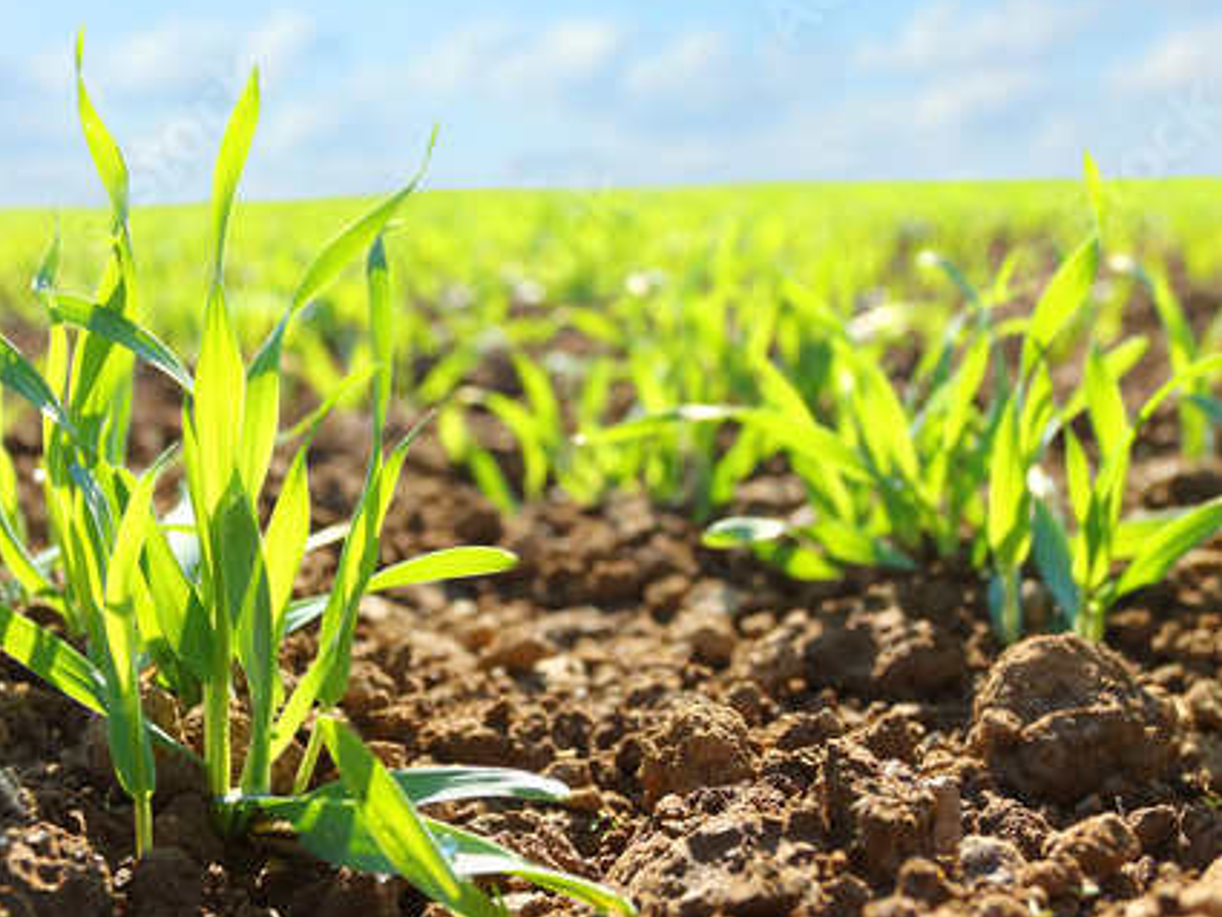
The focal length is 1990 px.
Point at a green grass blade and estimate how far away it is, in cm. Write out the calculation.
Pixel: (127, 656)
Opposite edges: (133, 487), (139, 852)
Apparent size = √((139 − 133)² + (852 − 487)²) = 365 px
Actual size ≈ 7.4 cm
Depth = focal length × actual size ÷ apparent size = 1990 × 7.4 ÷ 365 = 40.3 cm
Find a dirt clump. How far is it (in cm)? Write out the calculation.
Pixel: (1071, 722)
Opposite edges: (976, 711), (1177, 731)
Apparent size = √((1177 − 976)² + (731 − 711)²) = 202 px
Actual size ≈ 4.8 cm
Depth = focal length × actual size ÷ apparent size = 1990 × 4.8 ÷ 202 = 47.3 cm
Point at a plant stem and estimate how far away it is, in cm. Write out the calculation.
Pixel: (219, 728)
Opposite edges: (219, 622), (219, 832)
Apparent size = 832 − 622 = 210 px
Actual size ≈ 4.6 cm
Depth = focal length × actual size ÷ apparent size = 1990 × 4.6 ÷ 210 = 43.6 cm
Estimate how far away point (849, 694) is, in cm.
56.1
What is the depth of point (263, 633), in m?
0.418
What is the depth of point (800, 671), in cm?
56.9
